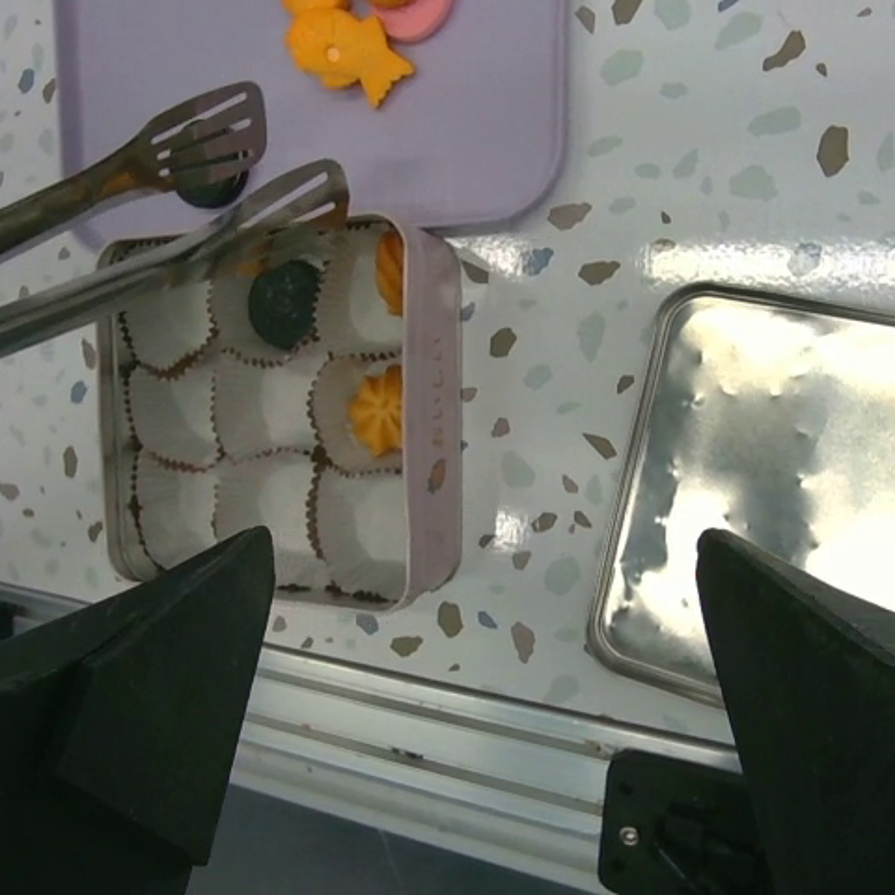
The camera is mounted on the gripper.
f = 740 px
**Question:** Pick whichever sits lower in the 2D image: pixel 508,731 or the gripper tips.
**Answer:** Pixel 508,731 is lower in the 2D image.

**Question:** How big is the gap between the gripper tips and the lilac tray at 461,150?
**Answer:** 269 mm, roughly.

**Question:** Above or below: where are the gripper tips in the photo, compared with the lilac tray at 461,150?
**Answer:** The gripper tips appear below the lilac tray at 461,150 in the photo.

